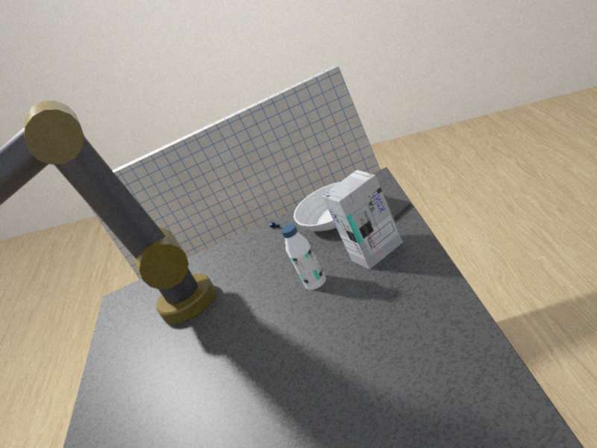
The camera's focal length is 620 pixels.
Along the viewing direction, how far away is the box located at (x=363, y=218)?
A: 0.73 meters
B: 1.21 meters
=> B: 1.21 meters
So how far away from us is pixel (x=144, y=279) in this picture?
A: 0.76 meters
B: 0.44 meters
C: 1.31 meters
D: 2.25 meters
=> C: 1.31 meters
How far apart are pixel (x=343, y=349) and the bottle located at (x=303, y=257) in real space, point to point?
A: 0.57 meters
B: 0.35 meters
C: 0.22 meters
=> C: 0.22 meters
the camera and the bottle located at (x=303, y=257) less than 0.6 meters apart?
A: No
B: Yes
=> A: No
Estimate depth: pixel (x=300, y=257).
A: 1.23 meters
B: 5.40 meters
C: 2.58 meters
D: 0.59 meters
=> A: 1.23 meters
